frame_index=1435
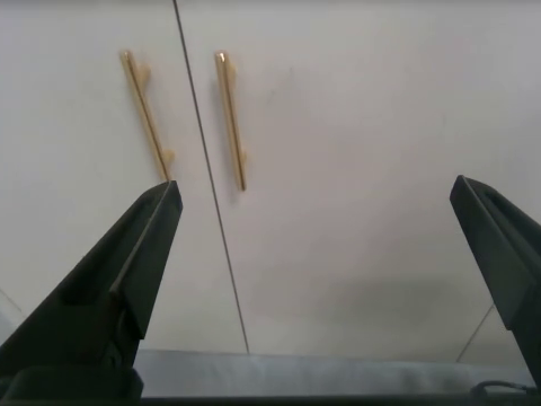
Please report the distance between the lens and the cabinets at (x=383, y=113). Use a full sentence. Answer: Relative to the camera, the cabinets at (x=383, y=113) sit at a depth of 0.341 m.
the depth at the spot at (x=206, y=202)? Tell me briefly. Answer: The depth of the spot at (x=206, y=202) is 0.448 m.
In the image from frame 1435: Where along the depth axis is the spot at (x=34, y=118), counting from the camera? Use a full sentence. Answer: The photo places the spot at (x=34, y=118) at a depth of 0.382 m.
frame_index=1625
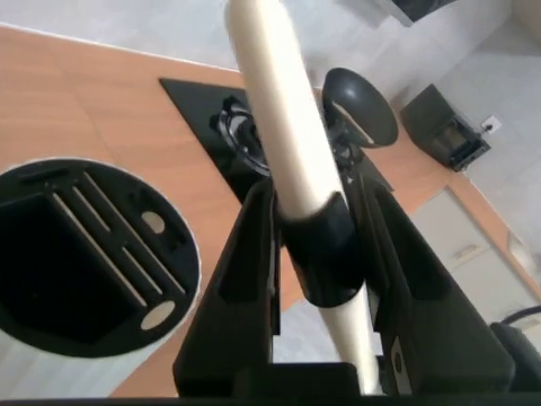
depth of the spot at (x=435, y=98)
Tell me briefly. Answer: The spot at (x=435, y=98) sits 1.717 m from the camera.
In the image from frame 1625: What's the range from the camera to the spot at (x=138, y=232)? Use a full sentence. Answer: The camera sees the spot at (x=138, y=232) at a depth of 0.258 m.
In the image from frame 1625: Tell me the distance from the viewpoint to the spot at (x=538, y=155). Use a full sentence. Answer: The photo places the spot at (x=538, y=155) at a depth of 1.692 m.
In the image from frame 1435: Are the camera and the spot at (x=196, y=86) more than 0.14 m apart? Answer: yes
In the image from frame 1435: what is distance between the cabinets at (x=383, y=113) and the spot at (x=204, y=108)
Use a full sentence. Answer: The segment joining the cabinets at (x=383, y=113) and the spot at (x=204, y=108) has a length of 0.170 m.
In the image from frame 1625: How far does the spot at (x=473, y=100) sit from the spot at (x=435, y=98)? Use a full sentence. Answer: The segment joining the spot at (x=435, y=98) and the spot at (x=473, y=100) has a length of 0.276 m.
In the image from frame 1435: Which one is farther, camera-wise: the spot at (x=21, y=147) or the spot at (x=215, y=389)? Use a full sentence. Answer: Of the pair the spot at (x=21, y=147) and the spot at (x=215, y=389), the one farther out is the spot at (x=215, y=389).
